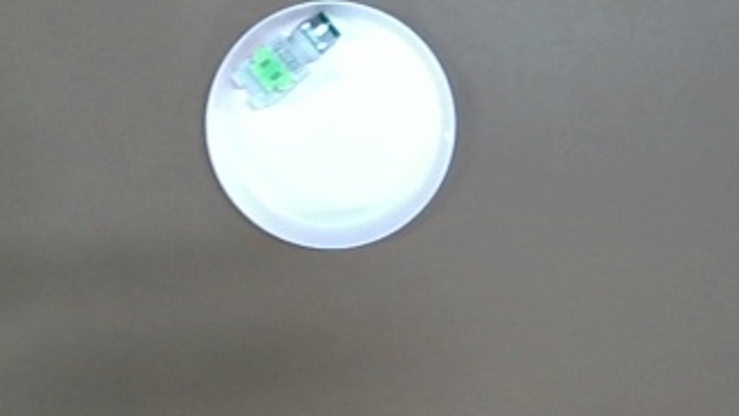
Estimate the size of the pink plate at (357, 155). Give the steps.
Real size ≈ 18.7 cm
Edge pixels: (242, 36), (420, 214)
Size in the image = √((420 - 242)² + (214 - 36)²) = 252 px
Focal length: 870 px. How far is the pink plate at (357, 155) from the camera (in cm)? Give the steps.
Distance from the camera = focal length × real size / size in the image = 870 × 18.7 / 252 = 64.6 cm
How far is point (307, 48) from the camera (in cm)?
63.2
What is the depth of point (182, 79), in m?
0.661
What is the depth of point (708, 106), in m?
0.666
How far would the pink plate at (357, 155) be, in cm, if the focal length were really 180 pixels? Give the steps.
Distance from the camera = focal length × real size / size in the image = 180 × 18.7 / 252 = 13.4 cm
